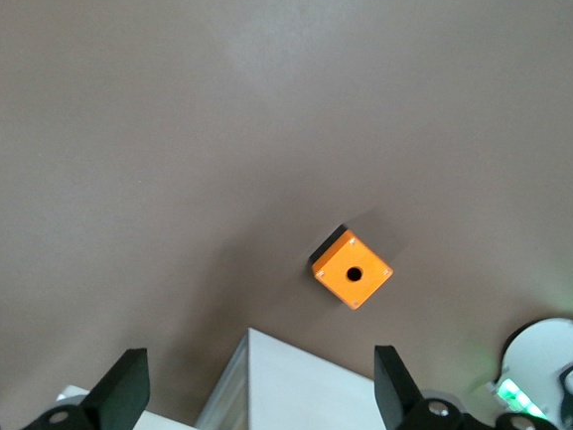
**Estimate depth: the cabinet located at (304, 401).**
approximately 469 mm

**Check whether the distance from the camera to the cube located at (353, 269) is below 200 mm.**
no

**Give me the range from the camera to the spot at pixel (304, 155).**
approximately 518 mm

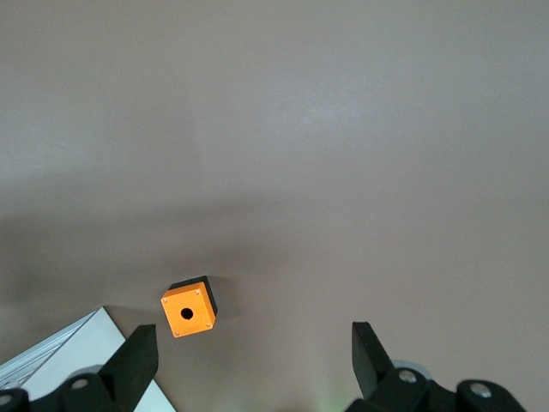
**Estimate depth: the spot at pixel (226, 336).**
approximately 650 mm

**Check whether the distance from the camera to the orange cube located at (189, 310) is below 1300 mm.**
yes

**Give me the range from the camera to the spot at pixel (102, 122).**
approximately 575 mm

